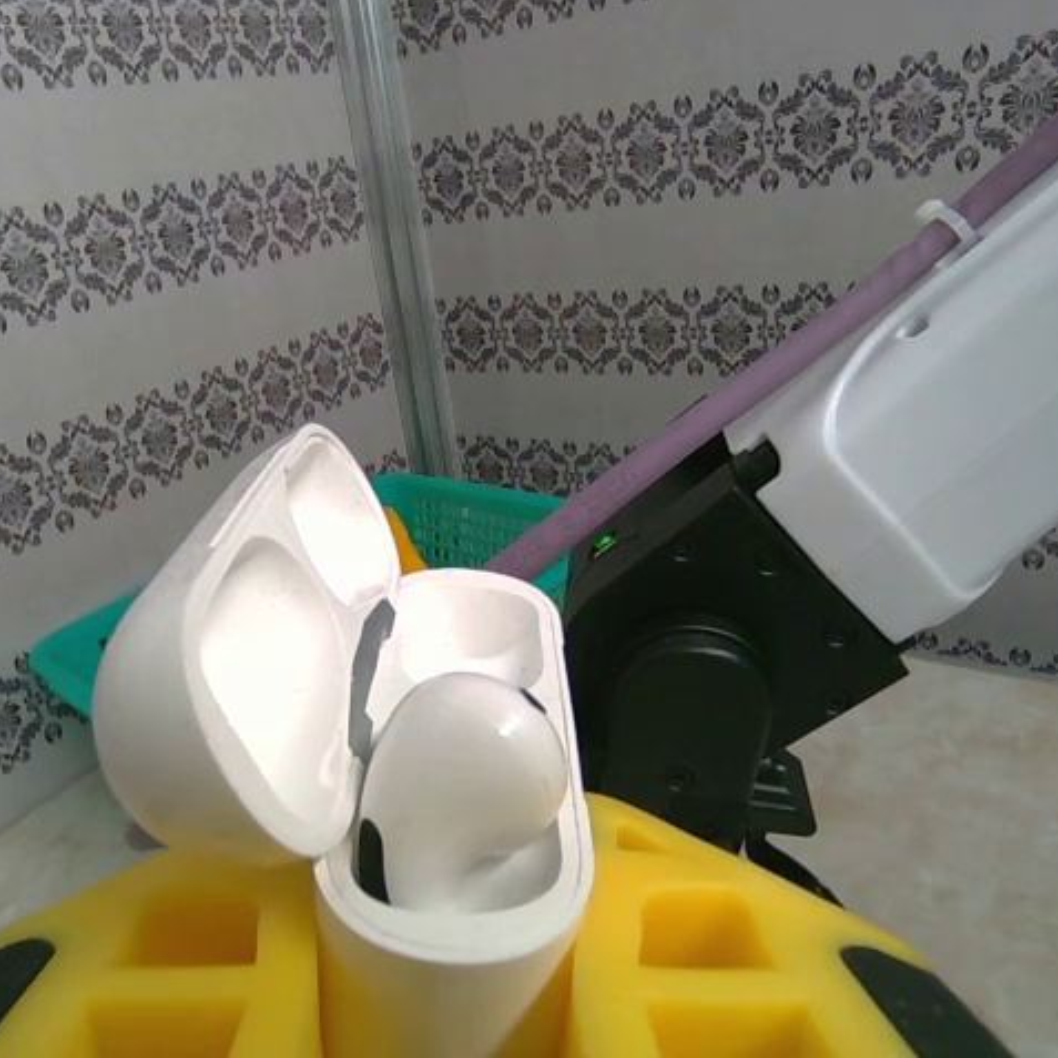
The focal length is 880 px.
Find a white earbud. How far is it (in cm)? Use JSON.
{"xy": [469, 775], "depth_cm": 6.8}
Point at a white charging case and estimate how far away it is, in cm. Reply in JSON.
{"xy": [247, 690], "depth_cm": 6.8}
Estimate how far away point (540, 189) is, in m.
0.70
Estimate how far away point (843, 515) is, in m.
0.17
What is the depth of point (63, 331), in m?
0.57
